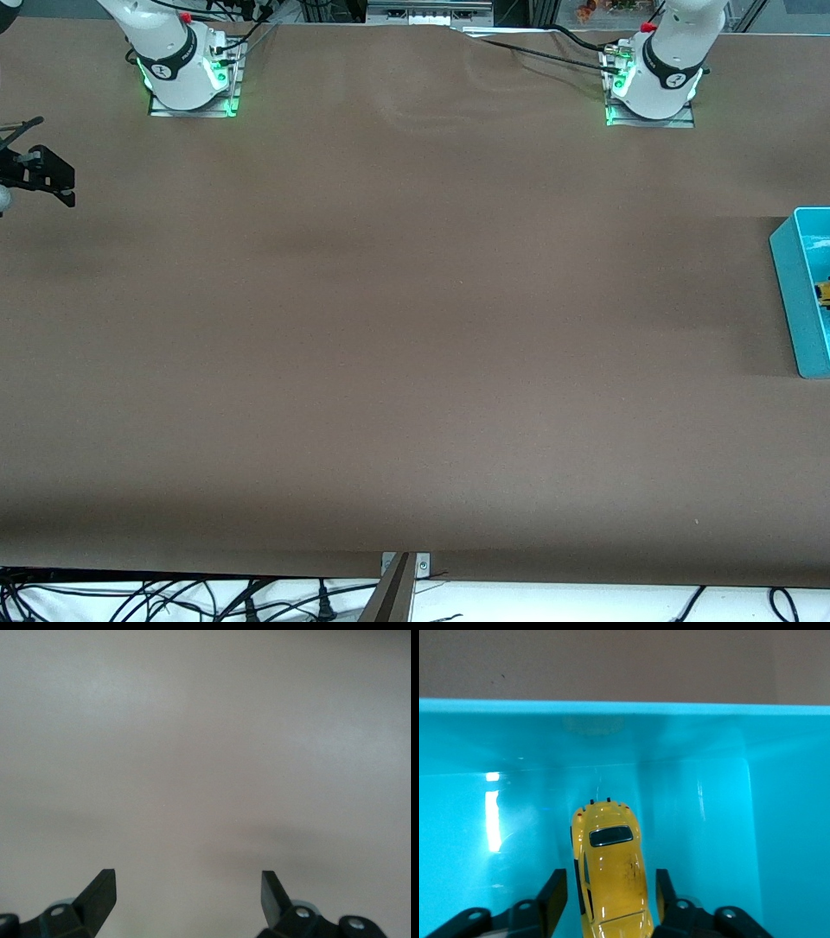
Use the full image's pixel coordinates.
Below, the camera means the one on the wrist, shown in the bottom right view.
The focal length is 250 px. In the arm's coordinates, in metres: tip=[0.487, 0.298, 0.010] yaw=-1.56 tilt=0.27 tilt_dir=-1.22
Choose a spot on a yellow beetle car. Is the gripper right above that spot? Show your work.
Yellow beetle car: at (610, 871)
Spot straight below the gripper: (610, 880)
Gap right in the image: about -0.005 m
Gap up in the image: about 0.015 m
Image right, in the arm's axes = (cos(yaw), sin(yaw)) = (cos(-1.56), sin(-1.56)) = (0.011, -1.000)
Image up, in the arm's axes = (-sin(yaw), cos(yaw)) = (1.000, 0.011)
Move = gap right * image right + gap up * image up = -0.005 * (0.011, -1.000) + 0.015 * (1.000, 0.011) = (0.015, 0.005) m
Target = tip + move = (0.487, 0.298) + (0.015, 0.005) = (0.502, 0.303) m
Distance to move = sqrt(0.015^2 + 0.005^2) = 0.016 m
Lined up (within 0.02 m)? 0.016 < 0.02, so yes
